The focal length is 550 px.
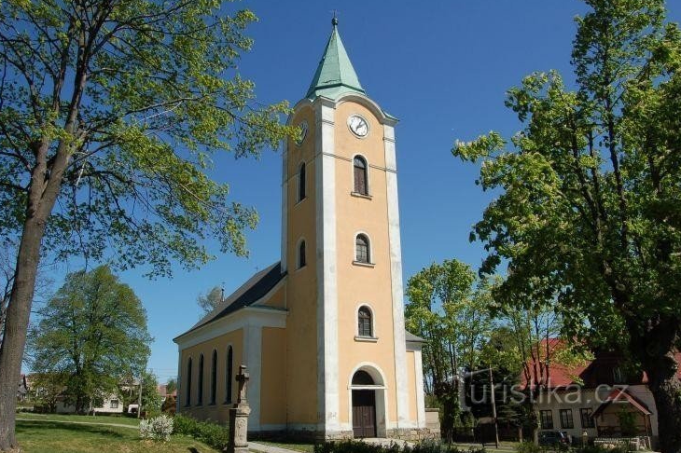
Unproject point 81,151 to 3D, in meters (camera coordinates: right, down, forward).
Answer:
(-7.56, -2.19, 16.15)

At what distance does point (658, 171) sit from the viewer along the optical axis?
13.5m

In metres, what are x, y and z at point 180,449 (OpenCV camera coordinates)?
(-4.86, 6.79, 16.81)

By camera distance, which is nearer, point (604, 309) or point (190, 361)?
point (604, 309)

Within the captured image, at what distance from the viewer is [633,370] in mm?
14677

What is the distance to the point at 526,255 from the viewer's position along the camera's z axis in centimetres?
1323

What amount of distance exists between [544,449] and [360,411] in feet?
24.8

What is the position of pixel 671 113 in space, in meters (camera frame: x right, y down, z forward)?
(7.38, -2.53, 12.41)

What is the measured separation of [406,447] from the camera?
1264cm

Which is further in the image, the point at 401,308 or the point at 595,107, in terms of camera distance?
the point at 401,308

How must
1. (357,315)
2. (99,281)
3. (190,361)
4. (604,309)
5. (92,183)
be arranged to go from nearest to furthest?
(604,309)
(92,183)
(357,315)
(190,361)
(99,281)

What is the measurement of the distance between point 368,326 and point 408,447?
12535 millimetres

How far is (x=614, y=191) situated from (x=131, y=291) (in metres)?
42.1

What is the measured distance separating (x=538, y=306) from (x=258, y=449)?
10933mm

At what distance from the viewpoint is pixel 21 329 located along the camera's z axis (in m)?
12.8

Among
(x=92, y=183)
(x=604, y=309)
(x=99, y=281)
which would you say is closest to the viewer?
(x=604, y=309)

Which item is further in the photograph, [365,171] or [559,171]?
[365,171]

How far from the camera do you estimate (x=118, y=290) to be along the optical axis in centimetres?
4684

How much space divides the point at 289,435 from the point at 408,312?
17.6 metres

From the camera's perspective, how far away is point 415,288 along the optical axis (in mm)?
40931

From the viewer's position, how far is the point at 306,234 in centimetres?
2663

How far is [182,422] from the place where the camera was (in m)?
20.9

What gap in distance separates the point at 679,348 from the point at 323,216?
15303 mm
